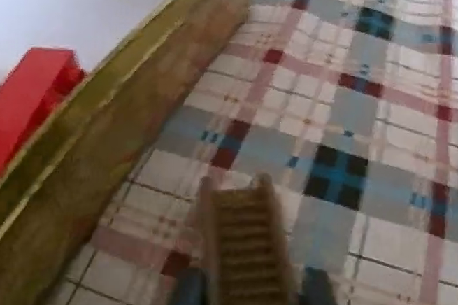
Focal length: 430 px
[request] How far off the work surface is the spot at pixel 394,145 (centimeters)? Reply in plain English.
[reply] Relative to the work surface, the height of the spot at pixel 394,145 is 0.0 cm.
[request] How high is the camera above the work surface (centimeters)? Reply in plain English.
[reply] The lens's height over the work surface is 12.6 cm.
